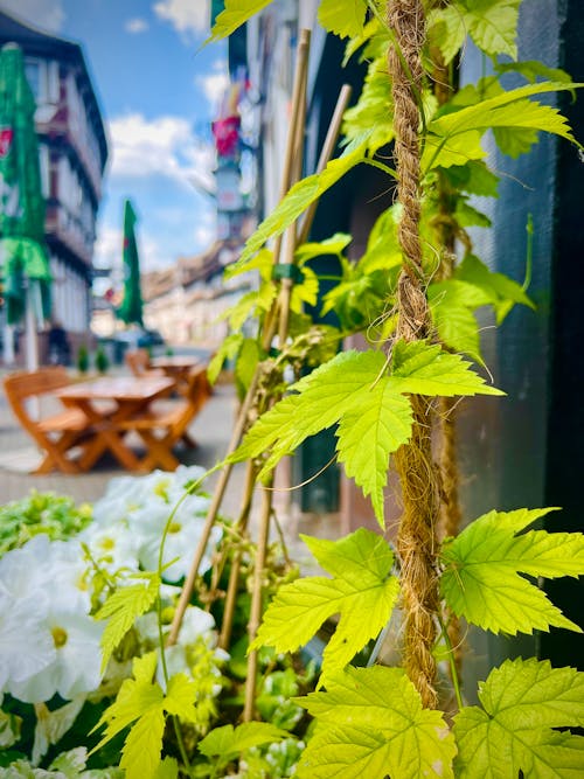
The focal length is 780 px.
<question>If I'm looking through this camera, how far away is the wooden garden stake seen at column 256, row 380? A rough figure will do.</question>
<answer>91 cm.</answer>
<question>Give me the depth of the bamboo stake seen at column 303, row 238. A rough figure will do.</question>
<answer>93 cm.</answer>
